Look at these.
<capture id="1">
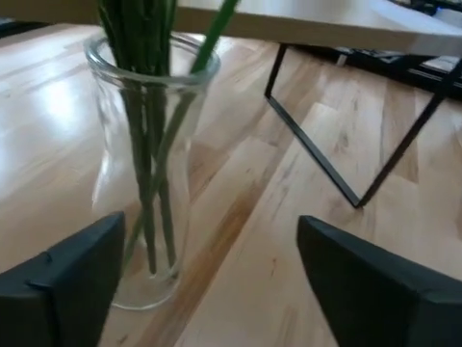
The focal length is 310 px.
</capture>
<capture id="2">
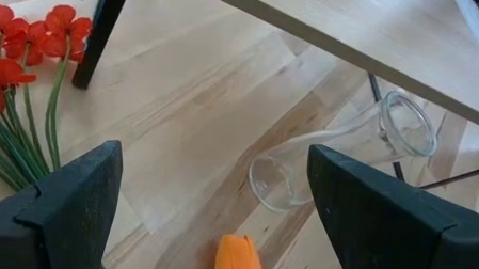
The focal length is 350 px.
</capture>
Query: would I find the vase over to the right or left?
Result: right
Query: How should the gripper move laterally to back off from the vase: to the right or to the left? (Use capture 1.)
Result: right
